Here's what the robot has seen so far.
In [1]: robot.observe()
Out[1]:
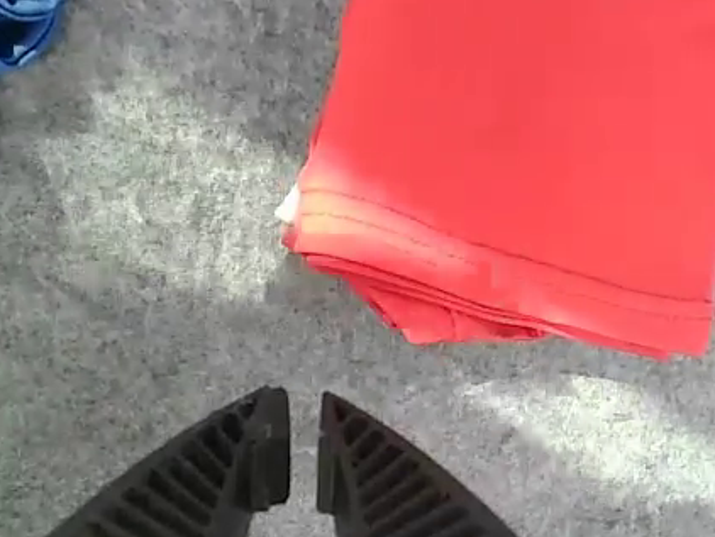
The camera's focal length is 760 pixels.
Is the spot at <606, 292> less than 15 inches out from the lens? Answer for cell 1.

Yep

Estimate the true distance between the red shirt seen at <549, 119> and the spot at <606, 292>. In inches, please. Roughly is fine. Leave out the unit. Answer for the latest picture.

2

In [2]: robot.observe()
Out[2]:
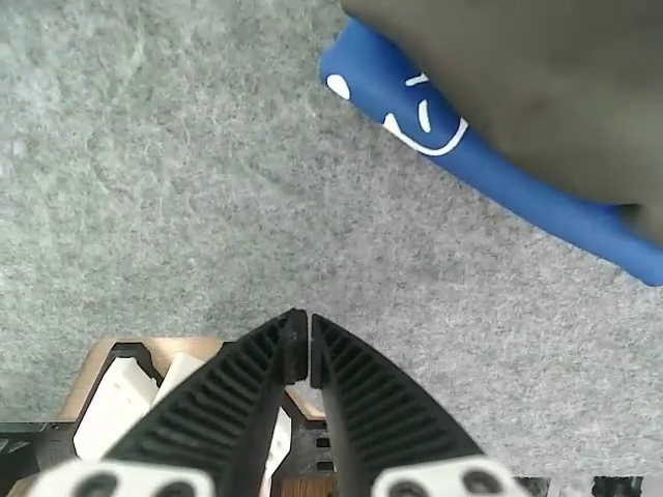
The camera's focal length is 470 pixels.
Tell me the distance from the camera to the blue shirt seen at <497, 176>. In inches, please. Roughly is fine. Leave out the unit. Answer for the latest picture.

6

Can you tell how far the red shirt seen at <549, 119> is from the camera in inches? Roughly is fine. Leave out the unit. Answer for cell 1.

9

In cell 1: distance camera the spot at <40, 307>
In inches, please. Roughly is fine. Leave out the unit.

10

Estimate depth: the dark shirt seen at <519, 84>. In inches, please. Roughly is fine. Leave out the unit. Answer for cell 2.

5

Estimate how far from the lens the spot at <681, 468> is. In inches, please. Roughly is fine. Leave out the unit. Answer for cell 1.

13

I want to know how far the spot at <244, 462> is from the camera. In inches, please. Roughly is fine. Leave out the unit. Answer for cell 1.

4

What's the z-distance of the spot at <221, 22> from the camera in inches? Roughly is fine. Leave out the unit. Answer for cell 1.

10

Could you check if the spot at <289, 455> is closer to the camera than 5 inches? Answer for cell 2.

Nope

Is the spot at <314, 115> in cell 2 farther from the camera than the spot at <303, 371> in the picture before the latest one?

Nope

